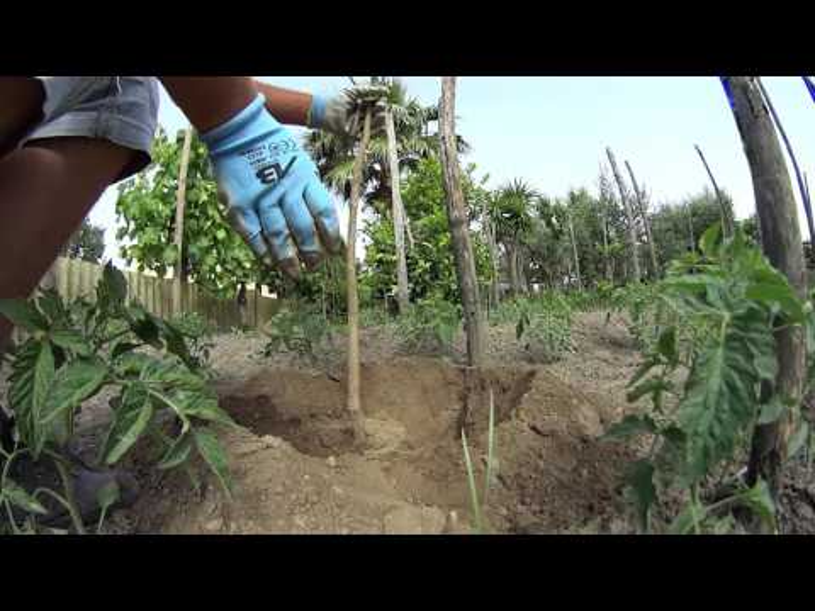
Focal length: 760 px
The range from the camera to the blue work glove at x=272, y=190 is 1.038 meters.
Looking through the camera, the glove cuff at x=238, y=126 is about 1.004 meters away.
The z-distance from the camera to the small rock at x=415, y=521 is 0.804 meters.
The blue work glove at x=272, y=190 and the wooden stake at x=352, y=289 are 0.300 meters apart.
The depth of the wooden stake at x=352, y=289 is 1.292 meters.
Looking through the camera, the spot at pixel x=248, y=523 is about 0.809 meters away.
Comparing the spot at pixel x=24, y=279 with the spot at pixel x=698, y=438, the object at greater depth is the spot at pixel x=24, y=279.
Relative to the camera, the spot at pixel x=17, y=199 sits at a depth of 0.889 meters.
